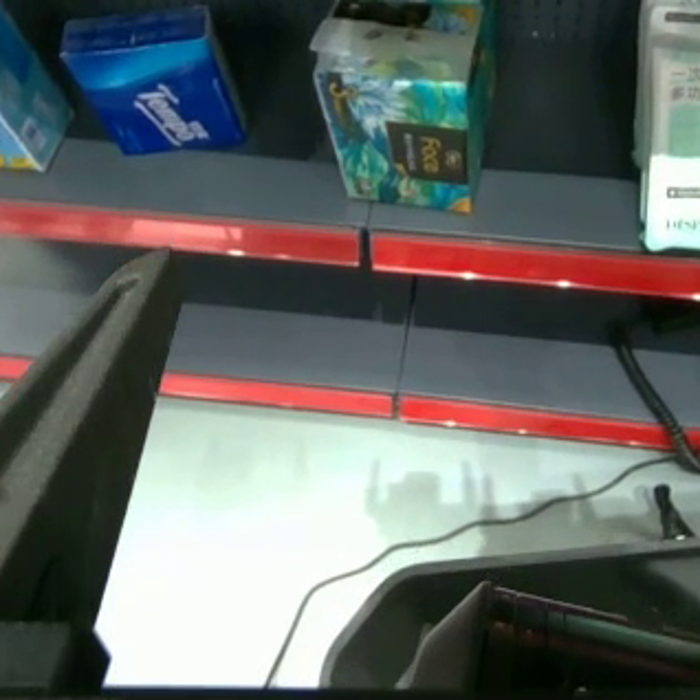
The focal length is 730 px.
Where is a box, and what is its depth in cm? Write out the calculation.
Pixel: (144, 60)
Edge pixels: (84, 91), (226, 75)
Size in pixels = sqrt((226 - 84)^2 + (91 - 75)^2) = 143 px
Physical size ≈ 14.5 cm
Distance = focal length * physical size / size in pixels = 730 * 14.5 / 143 = 74.0 cm
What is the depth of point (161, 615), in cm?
112.4
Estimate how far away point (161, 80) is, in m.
0.721
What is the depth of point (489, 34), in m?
0.703
